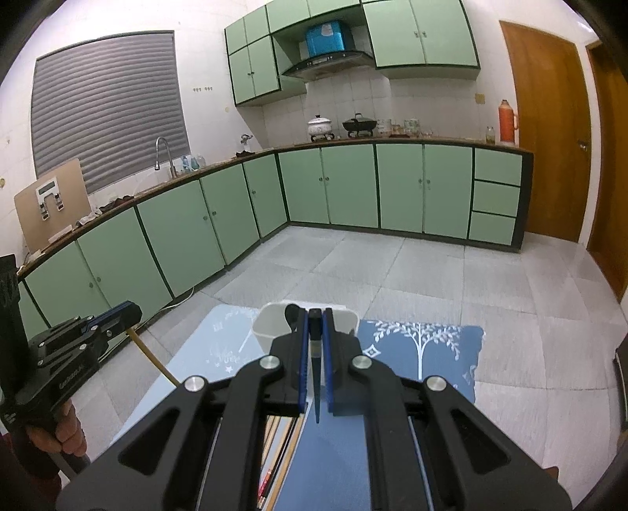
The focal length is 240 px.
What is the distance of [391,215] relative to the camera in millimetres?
1847

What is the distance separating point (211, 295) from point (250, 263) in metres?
0.446

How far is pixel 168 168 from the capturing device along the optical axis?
5.643 ft

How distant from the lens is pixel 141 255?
121.4cm

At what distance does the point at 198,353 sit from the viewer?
0.450 m

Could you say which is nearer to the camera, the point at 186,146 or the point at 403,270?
the point at 403,270

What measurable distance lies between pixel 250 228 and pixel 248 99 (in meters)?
1.394

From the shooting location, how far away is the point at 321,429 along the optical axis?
0.961 feet

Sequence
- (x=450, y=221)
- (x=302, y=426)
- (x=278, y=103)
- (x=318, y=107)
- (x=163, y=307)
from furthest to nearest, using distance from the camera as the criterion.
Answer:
(x=278, y=103) > (x=318, y=107) > (x=450, y=221) > (x=163, y=307) > (x=302, y=426)

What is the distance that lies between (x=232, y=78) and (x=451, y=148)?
226.7 cm

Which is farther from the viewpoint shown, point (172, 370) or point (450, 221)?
point (450, 221)

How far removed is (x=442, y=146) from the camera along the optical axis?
1.357m

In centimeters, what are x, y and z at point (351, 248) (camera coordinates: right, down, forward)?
(28.0, -7.0, 184.3)

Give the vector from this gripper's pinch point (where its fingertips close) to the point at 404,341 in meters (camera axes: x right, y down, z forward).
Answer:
(0.168, 0.122, 0.285)

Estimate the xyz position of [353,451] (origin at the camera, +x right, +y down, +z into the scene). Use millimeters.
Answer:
(53, 271, 253)

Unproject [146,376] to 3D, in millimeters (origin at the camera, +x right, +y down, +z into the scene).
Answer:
(-911, 643, 945)

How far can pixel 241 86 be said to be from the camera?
6.472ft

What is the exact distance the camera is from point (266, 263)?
1828mm

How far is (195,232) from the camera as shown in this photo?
4.949 feet

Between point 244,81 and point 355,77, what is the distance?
1120 millimetres

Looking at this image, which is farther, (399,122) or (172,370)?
(399,122)

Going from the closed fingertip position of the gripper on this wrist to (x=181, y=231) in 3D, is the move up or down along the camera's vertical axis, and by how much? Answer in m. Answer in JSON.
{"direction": "up", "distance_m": 0.209}

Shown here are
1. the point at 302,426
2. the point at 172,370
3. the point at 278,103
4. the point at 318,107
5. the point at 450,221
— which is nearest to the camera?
the point at 302,426

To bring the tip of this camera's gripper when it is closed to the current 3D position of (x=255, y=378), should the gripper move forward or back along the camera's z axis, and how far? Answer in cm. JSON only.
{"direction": "back", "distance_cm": 6.3}

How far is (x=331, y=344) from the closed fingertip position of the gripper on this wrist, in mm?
39

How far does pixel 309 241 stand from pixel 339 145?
2.755 ft

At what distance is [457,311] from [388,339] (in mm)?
908
